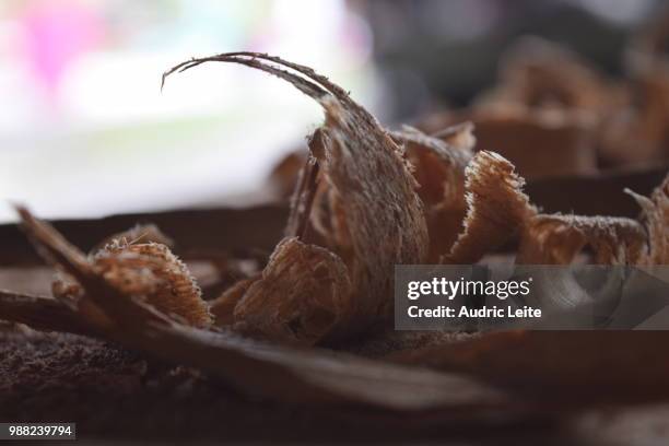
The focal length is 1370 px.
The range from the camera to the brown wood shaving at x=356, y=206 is 15.5 cm.
